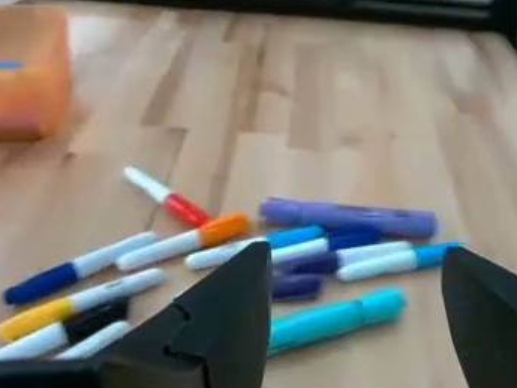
> From the camera's view, which side of the teal cap at <429, 253> faces away from the blue marker at <63, 274>, left or right, so a sideways reach there won't hit the blue marker at <63, 274>?
right
> In an unaltered print of this photo, which half, left or right, should you tell a friend to check for the teal cap at <429, 253>?
right
> Is the right half of the image free of the purple marker at <412, 223>?
no
> To centre the purple marker at <412, 223> in the next shot, should the wrist yaw right or left?
right
> Sorting detections by x descending, would the blue marker at <63, 274> come after or before an object sitting exactly at the image centre?
after
